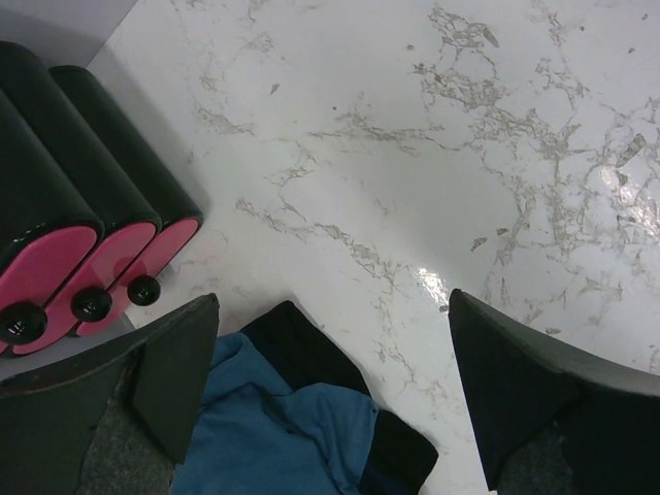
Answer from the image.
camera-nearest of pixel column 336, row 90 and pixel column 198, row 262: Pixel column 336, row 90
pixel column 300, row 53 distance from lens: 0.361 m
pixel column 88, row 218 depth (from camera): 0.266 m
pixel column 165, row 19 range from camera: 0.398 m
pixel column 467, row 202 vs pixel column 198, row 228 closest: Pixel column 467, row 202
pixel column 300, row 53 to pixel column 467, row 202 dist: 0.199 m
